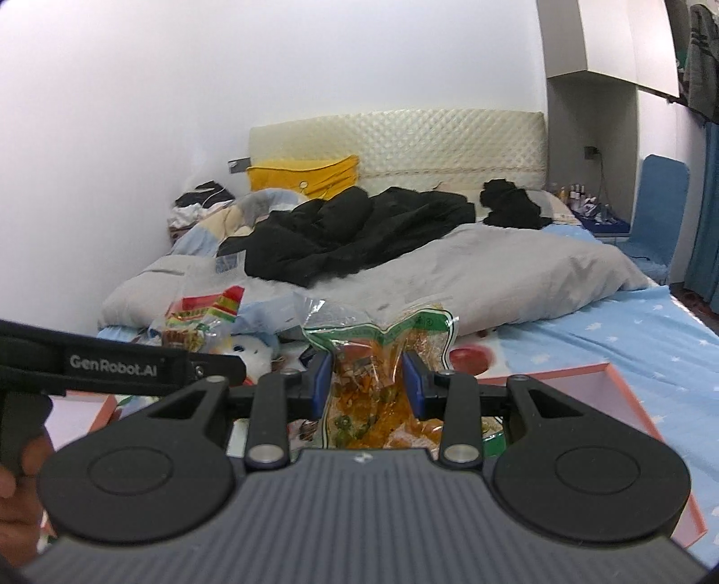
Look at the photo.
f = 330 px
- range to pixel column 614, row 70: 1073 millimeters
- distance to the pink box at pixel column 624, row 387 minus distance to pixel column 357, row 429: 195 millimeters
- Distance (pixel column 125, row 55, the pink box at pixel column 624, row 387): 2173 millimeters
